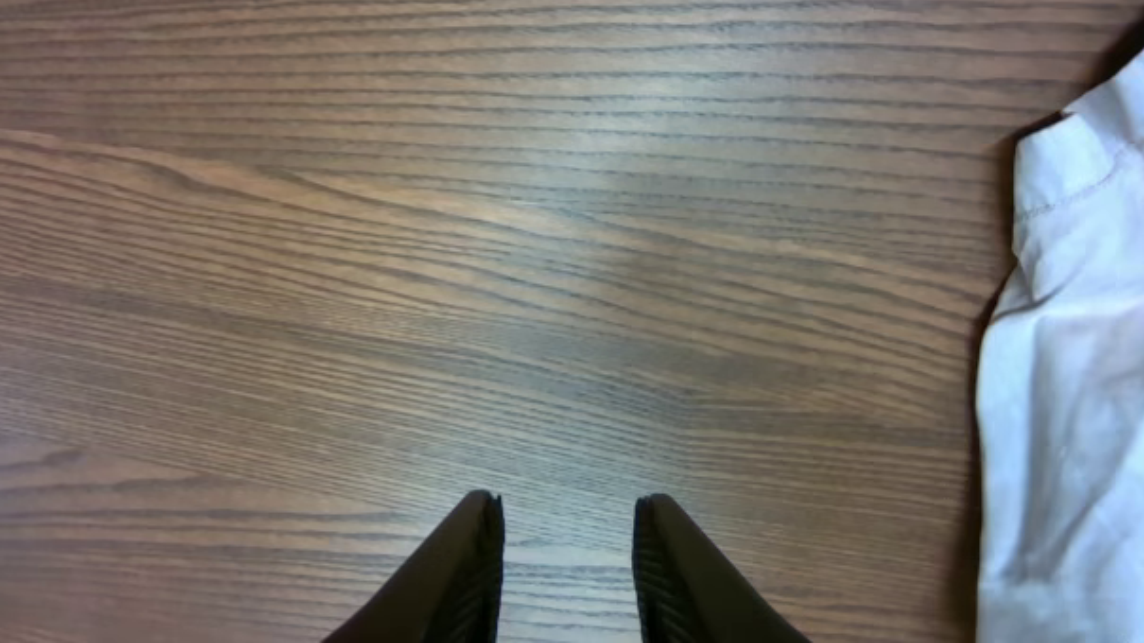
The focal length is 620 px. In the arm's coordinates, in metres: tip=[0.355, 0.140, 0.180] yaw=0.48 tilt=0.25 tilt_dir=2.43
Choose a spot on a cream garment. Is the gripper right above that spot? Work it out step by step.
Cream garment: at (1076, 362)
Going straight down, the gripper lands at: (606, 296)
Error right in the image: about 0.186 m
Error up in the image: about -0.018 m
Image right, in the arm's axes = (cos(yaw), sin(yaw)) = (cos(0.48), sin(0.48)) = (0.887, 0.462)
Image up, in the arm's axes = (-sin(yaw), cos(yaw)) = (-0.462, 0.887)
Move = error right * image right + error up * image up = 0.186 * (0.887, 0.462) + (-0.018) * (-0.462, 0.887) = (0.173, 0.070) m
New position = tip + move = (0.355, 0.140) + (0.173, 0.070) = (0.528, 0.210) m
Distance to move = sqrt(0.173^2 + 0.070^2) = 0.187 m
Lined up (within 0.02 m)? 0.187 >= 0.02, so no
